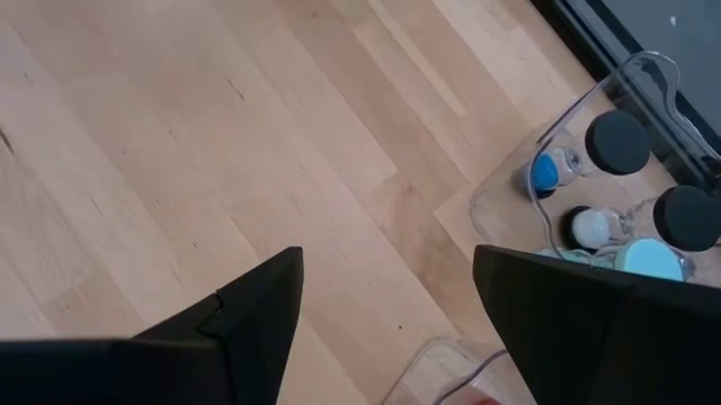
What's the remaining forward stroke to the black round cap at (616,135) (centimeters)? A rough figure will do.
16 cm
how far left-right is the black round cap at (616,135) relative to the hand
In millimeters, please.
169 mm right
